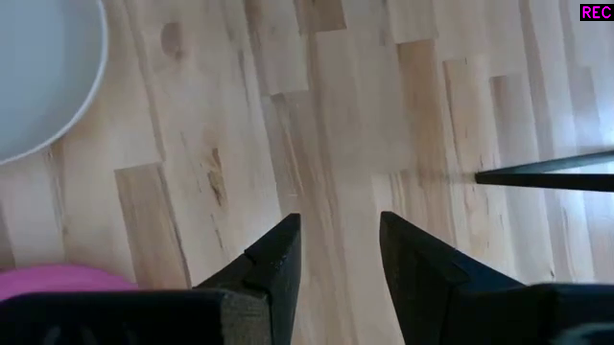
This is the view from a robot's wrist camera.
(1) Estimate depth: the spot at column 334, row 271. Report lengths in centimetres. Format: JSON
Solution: {"value_cm": 29.0}
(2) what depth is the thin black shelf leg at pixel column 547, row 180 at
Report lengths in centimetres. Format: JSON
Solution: {"value_cm": 22.1}
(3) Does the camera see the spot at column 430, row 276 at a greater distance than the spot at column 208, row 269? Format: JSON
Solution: {"value": false}
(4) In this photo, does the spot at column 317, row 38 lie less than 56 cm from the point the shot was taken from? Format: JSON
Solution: {"value": true}
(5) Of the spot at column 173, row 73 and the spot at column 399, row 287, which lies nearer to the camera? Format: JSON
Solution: {"value": "spot at column 399, row 287"}
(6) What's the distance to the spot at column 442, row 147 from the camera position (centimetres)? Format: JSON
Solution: {"value_cm": 30.0}
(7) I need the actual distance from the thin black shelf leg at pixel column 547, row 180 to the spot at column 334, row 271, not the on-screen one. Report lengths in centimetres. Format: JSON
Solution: {"value_cm": 18.5}
